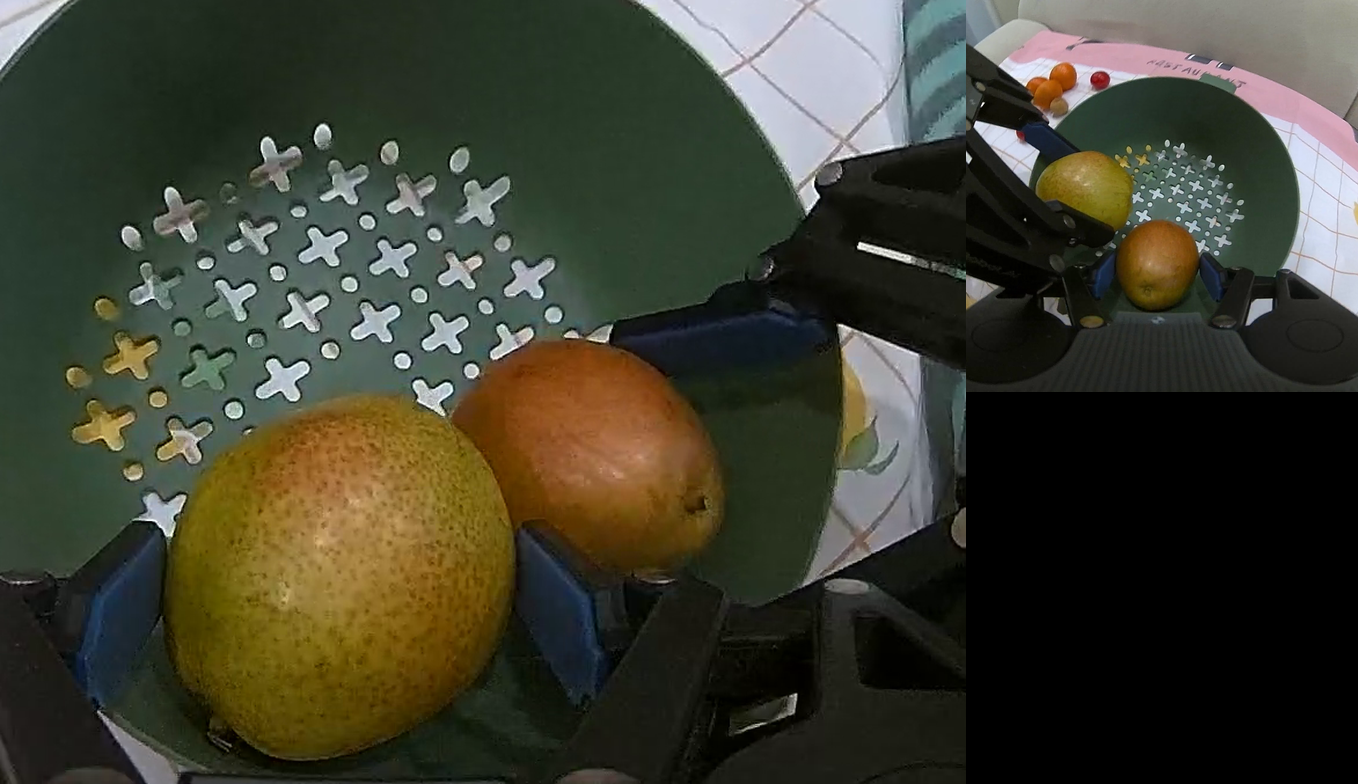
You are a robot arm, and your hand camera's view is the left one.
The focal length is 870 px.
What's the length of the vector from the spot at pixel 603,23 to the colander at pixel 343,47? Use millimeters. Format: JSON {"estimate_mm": 66}
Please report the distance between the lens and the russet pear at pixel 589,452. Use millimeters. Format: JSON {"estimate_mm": 177}
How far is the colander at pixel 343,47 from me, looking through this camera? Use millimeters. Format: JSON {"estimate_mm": 205}
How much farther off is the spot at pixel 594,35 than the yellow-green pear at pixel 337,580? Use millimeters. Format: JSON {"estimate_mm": 78}
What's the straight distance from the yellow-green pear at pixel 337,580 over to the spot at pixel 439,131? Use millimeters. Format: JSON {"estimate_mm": 153}
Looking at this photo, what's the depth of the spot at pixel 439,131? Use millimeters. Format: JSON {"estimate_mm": 236}
